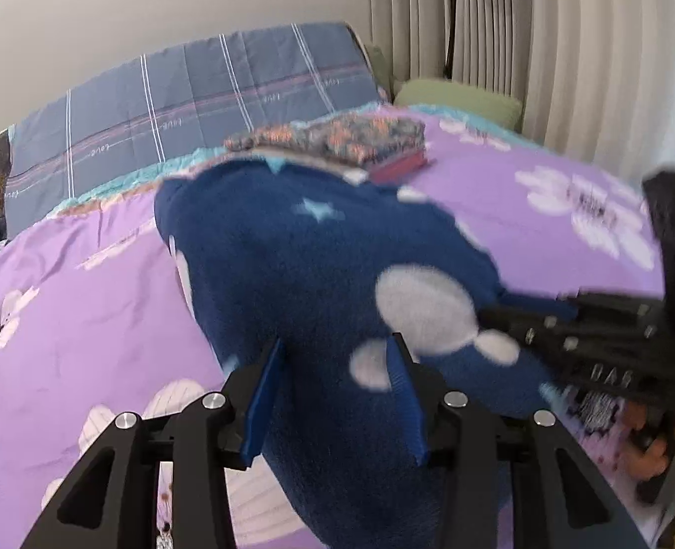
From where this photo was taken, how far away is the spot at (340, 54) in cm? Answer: The spot at (340, 54) sits about 103.0 centimeters away.
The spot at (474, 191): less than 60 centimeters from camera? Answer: Yes
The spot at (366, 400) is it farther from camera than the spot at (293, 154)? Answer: No
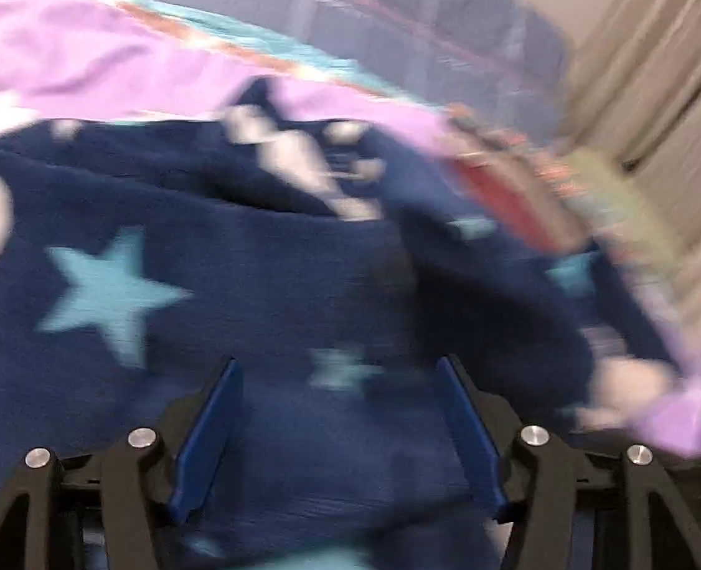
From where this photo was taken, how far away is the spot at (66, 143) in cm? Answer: The spot at (66, 143) sits about 13.9 centimeters away.
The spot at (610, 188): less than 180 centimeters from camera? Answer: Yes
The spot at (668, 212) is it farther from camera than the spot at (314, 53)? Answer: Yes
